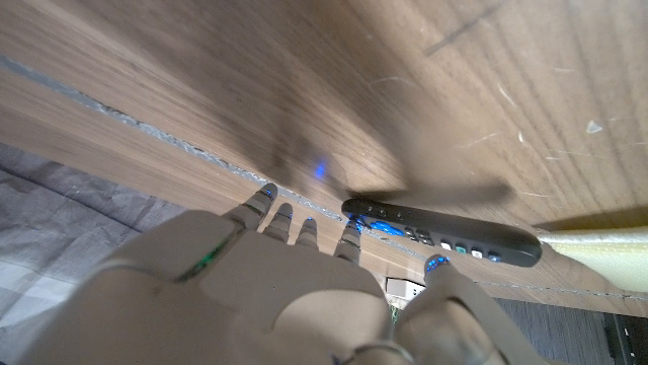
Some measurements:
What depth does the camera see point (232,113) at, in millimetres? 136
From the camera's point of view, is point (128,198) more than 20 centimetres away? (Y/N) Y
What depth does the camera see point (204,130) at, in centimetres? 16.1
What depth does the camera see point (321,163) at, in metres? 0.168
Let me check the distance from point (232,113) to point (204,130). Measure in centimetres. 3.9
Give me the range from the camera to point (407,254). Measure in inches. 14.6
